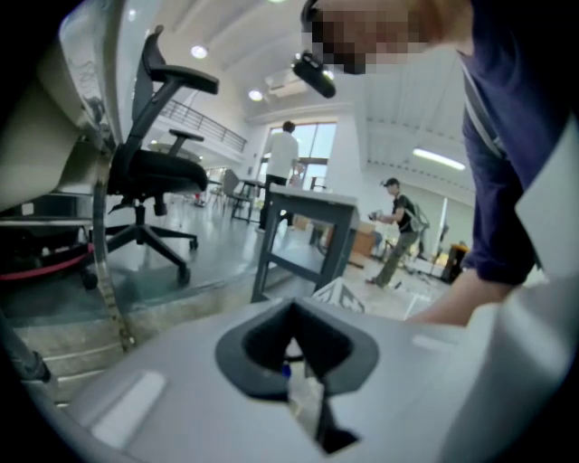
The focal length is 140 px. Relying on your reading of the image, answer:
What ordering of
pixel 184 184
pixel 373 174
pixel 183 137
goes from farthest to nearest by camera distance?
pixel 373 174 > pixel 183 137 > pixel 184 184

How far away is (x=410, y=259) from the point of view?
3.29 m

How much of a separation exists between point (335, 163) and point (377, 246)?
2.99 m

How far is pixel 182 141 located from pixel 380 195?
4545 millimetres

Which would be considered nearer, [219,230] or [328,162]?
[219,230]

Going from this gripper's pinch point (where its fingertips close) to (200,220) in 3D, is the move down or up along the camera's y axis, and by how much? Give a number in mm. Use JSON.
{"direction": "up", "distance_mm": 214}

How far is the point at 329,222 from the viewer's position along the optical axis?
0.52 m

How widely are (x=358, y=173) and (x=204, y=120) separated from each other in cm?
621.0

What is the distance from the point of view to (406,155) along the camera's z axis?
2571 millimetres

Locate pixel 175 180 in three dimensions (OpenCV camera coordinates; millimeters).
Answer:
(-374, -168, 348)

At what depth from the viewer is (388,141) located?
7.960ft

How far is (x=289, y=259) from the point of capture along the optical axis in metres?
0.63

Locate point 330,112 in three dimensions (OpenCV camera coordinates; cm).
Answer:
(151.9, -454.8, 407.7)

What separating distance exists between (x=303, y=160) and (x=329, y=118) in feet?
6.63

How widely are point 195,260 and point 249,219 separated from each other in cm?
178.2

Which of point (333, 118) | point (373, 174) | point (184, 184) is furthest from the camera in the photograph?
point (333, 118)

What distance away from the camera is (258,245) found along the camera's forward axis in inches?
48.73

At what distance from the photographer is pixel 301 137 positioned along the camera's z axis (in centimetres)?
495.9

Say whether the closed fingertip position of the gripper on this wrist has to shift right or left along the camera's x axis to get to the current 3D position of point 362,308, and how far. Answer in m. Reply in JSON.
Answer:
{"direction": "right", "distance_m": 0.089}

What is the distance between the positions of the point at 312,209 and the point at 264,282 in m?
0.46

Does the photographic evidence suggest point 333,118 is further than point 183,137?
Yes

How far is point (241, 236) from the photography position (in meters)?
1.38

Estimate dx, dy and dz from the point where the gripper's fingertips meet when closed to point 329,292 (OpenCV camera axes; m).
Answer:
(0.043, 0.026, 0.057)

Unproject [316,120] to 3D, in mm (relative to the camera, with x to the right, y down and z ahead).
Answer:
(1044, -4555, 4599)

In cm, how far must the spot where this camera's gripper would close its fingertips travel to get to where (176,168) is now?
49.3

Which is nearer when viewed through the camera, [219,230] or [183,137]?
[183,137]

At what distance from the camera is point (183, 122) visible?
3429mm
